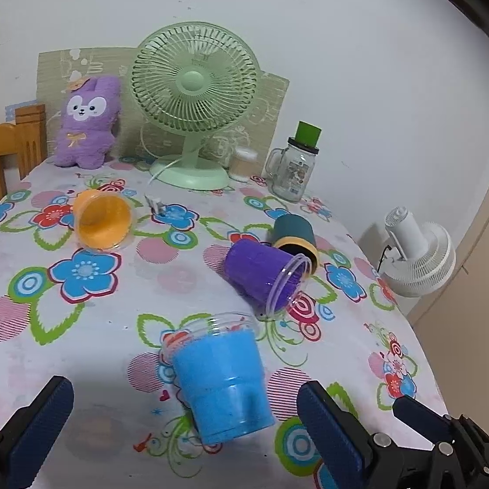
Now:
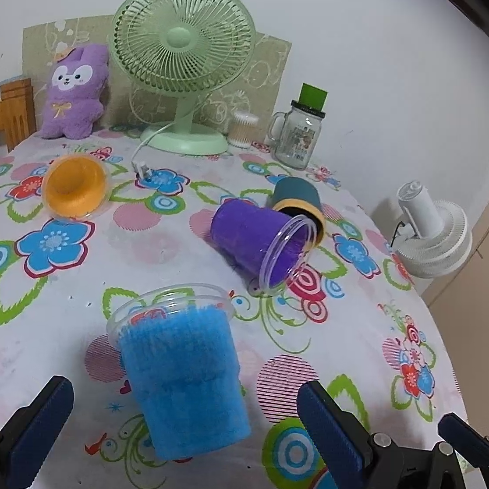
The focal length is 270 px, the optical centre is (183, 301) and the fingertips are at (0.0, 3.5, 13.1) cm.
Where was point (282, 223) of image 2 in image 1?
[286, 261]
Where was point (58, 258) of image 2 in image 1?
[91, 286]
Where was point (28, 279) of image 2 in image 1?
[66, 304]
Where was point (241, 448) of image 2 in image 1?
[258, 441]
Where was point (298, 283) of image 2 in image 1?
[296, 308]
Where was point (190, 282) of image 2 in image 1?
[211, 310]
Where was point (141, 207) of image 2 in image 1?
[160, 242]
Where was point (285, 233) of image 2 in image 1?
[288, 270]
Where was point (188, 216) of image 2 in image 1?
[202, 251]
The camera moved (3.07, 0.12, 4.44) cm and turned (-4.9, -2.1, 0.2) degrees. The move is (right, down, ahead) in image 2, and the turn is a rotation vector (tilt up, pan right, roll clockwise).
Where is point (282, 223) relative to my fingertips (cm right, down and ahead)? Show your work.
Same point in image 1: (286, 261)
Lens distortion: large, but it mostly cancels out here
Corrected for the turn = (286, 261) rotated by (4.9, 2.1, -0.2) degrees = (299, 236)
Shift in x = 299 − 282 = 17 px
Pixels from centre = 299 − 183 = 116 px
Depth = (focal length × move right − pixels from centre × move ahead) ÷ shift = (270 × 3.07 − 116 × 4.44) ÷ 17 = (828.9 − 515.04) ÷ 17 = 313.86 ÷ 17 = 18.5 cm
Right of the camera ≈ 7.4 cm
Down from the camera ≈ -5.8 cm
Offset = (right, down, depth) − fingertips = (7.4, -5.8, 18.5) − (0.0, 3.5, 13.1) = (7.4, -9.3, 5.4) cm
Between the fingers? no
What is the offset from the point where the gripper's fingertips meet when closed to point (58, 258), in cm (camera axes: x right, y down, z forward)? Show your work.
Same point in image 1: (91, 286)
Lens distortion: too large to triangulate
Depth by eye ≈ 23.3 cm
Right of the camera ≈ -11.8 cm
Down from the camera ≈ -4.1 cm
Offset = (right, down, depth) − fingertips = (-11.8, -4.1, 23.3) − (0.0, 3.5, 13.1) = (-11.8, -7.6, 10.2) cm
Between the fingers? no
